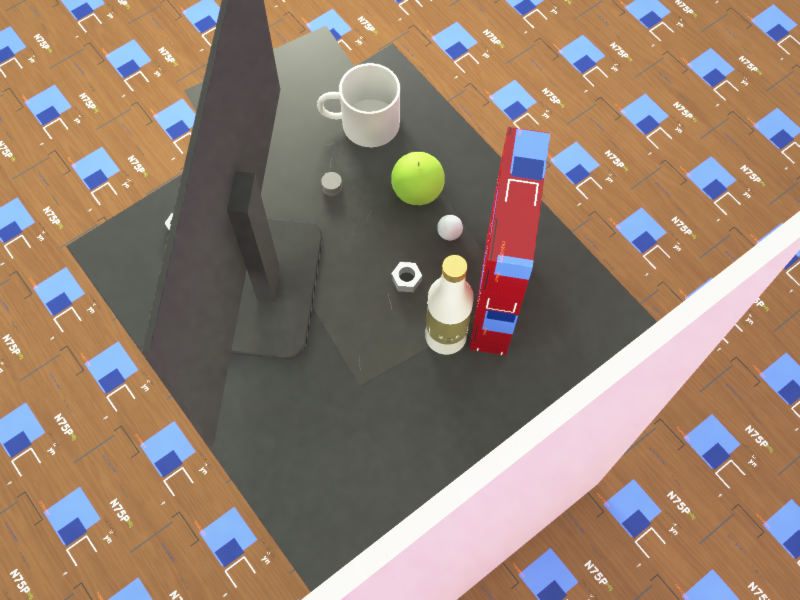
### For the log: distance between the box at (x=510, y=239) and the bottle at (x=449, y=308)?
roughly 0.16 m

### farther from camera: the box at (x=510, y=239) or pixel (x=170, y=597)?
pixel (x=170, y=597)

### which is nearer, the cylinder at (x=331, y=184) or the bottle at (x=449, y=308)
the bottle

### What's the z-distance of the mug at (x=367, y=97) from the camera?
roughly 1.53 m

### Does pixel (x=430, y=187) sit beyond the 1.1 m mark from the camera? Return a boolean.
true

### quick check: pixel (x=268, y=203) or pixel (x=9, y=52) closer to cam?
pixel (x=268, y=203)

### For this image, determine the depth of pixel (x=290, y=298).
roughly 1.39 m

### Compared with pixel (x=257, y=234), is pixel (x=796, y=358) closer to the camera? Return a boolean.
false

